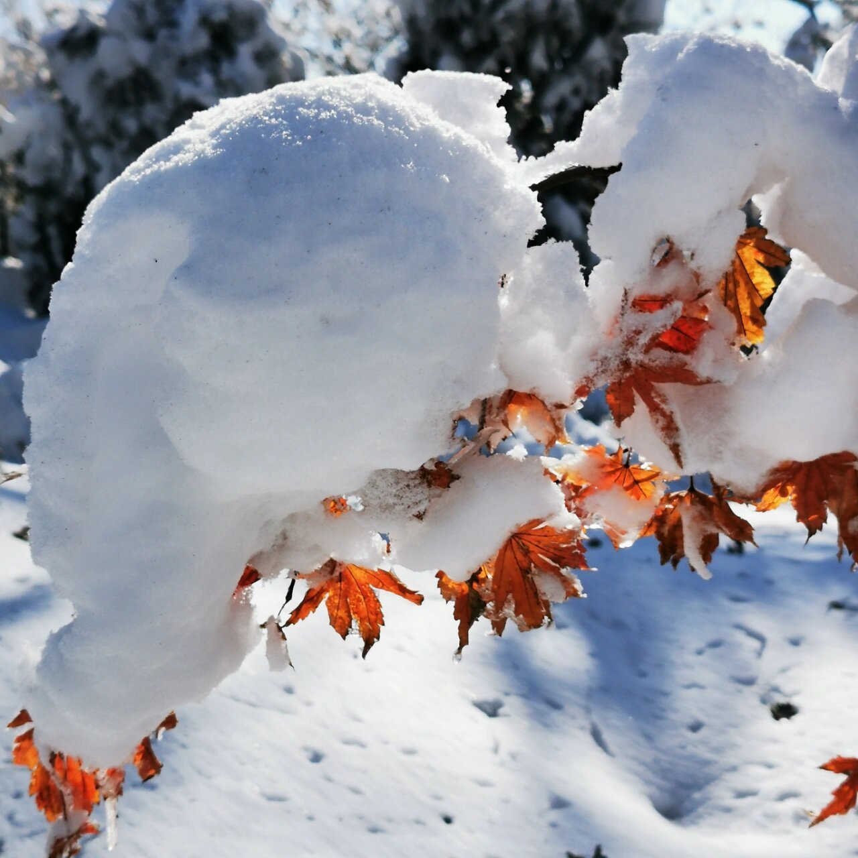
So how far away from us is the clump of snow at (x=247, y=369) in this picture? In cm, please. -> About 45.5 centimetres.
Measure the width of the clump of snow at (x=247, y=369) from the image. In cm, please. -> Best guess: 24.2 centimetres.
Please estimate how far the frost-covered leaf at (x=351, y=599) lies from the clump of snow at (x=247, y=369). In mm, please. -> Straight line: 203 millimetres.
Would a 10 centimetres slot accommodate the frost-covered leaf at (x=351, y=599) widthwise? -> yes
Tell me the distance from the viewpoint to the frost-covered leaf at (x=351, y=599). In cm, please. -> 61.1 centimetres or so.
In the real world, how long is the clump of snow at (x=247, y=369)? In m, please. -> About 0.344 metres.
